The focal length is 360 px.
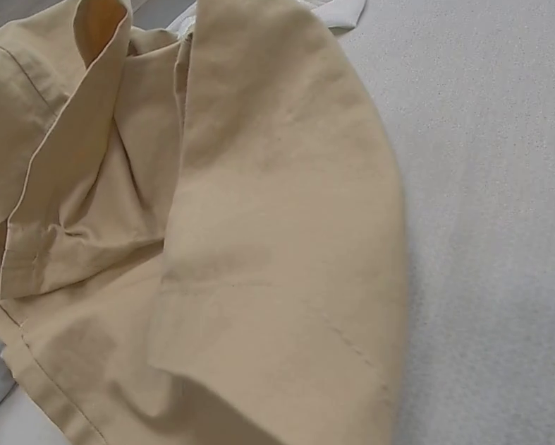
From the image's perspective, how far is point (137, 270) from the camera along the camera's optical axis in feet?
0.567

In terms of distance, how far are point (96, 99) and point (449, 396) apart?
0.198 m

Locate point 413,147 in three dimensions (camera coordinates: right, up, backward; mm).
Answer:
(51, 30, -138)

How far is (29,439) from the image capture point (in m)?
0.185

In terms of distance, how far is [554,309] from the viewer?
73 mm

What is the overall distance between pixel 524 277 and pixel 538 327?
0.015 m

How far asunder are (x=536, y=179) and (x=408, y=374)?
0.072 m

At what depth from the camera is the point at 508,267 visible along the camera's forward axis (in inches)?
3.44

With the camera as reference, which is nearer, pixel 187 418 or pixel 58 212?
pixel 187 418

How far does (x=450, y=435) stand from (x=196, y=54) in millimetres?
151

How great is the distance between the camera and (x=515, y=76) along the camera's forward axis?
13.2 centimetres

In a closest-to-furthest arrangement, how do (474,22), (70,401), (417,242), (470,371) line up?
(470,371), (417,242), (70,401), (474,22)

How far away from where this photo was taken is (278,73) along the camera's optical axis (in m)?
0.138

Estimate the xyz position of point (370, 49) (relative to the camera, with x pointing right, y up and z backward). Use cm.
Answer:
(5.2, 10.3, -21.1)

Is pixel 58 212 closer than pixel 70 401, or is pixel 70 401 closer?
pixel 70 401

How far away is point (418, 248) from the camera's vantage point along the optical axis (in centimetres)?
10.8

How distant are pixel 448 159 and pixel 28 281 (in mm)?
227

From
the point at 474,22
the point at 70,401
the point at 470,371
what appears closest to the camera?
the point at 470,371

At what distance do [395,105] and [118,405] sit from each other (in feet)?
0.577

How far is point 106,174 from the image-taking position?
0.637 ft

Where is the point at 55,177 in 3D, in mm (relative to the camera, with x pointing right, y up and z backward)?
(-120, 29, -189)

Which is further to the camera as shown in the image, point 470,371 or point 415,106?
point 415,106

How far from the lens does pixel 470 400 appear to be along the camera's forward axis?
0.238 ft
